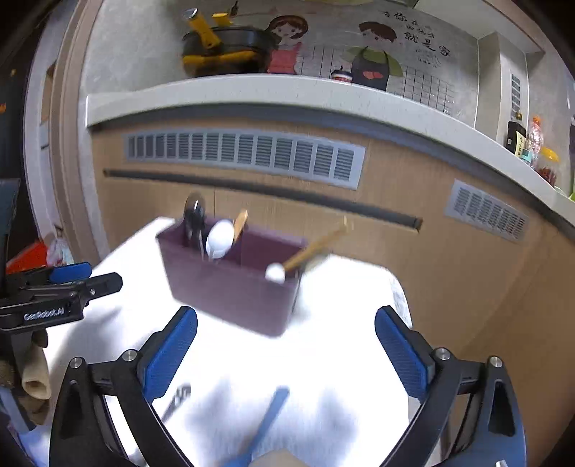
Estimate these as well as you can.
| depth at the point at column 339, row 236 | 19.7 cm. |
| depth reading for the point at column 343, row 188 | 39.5 cm. |
| the point at column 254, row 143 distance from viewpoint | 38.7 cm. |
| the point at column 408, row 165 distance from lens | 34.4 cm. |
| range to the point at column 173, row 85 | 32.6 cm. |
| the point at column 343, row 188 to the point at column 339, row 236 dist | 22.8 cm. |
| the point at column 345, row 290 depth from viewpoint | 36.7 cm. |
| the point at column 431, row 228 camera distance | 38.5 cm. |
